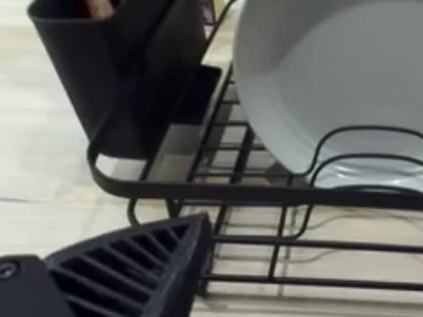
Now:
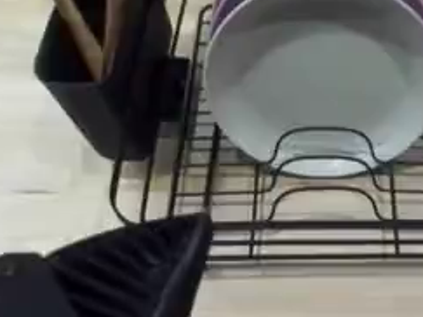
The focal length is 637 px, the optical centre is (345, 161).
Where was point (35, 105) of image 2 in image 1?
[36, 117]
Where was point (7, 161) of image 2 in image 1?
out of view
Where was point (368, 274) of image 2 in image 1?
out of view
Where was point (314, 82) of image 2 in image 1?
[367, 69]
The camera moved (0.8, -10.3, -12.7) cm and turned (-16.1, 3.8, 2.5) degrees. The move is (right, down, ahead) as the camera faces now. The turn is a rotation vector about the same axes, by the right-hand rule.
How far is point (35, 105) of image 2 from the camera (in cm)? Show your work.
Same point in image 1: (36, 117)
Lens distortion: small
With the camera's turn undone = (36, 117) rotated by (16.1, -3.8, -2.5) degrees = (-45, -60)
Disparity in y = -60 - 105 = -165 px
Pixels from centre = -60 - 161 = -221 px
Depth = (focal length · move down - pixels from centre · move ahead) / disparity = (637 · (-10.3) - (-221) · (-12.7)) / (-165) = (-6561.1 - 2806.7) / (-165) = -9367.8 / (-165) = 56.8 cm
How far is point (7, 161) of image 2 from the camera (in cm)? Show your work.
Same point in image 1: out of view, so can't triangulate
Depth by eye ≈ 53.5 cm
